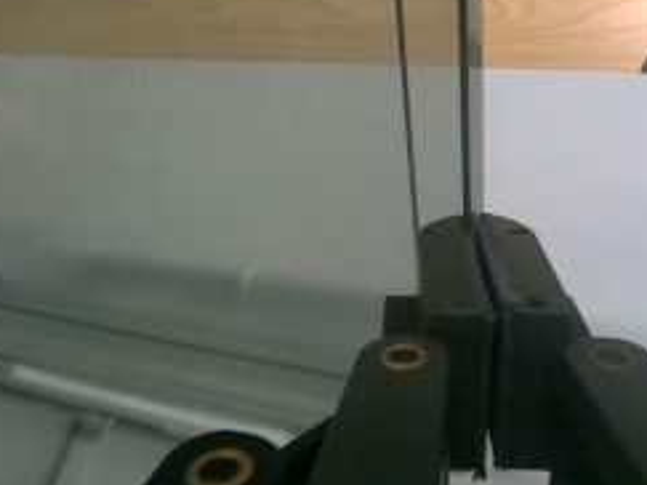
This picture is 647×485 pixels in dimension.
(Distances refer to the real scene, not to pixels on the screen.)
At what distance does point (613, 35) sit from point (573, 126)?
70 mm

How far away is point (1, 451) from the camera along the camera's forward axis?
201 millimetres

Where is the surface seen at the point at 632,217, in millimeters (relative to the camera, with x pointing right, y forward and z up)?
(105, 183, 9)

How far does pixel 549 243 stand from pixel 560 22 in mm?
126

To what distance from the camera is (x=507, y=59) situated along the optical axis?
0.254 m

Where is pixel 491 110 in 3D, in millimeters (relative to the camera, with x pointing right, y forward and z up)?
(66, 221, 52)

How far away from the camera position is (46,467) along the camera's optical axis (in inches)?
8.32

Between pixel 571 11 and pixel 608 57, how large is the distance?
0.108 ft

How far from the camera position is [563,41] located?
24.9cm

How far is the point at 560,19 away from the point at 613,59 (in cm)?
3.4

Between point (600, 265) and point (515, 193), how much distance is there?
0.041 meters

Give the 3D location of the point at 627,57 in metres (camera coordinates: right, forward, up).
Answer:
(0.132, 0.234, 0.081)

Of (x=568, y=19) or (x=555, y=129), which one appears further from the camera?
(x=568, y=19)

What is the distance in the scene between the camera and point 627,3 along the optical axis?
0.246 m

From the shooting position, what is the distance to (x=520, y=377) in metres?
0.077

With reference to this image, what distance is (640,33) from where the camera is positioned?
0.777 ft

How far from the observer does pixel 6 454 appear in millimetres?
202

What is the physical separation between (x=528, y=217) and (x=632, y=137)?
49 mm

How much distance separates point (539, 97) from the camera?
0.711 ft
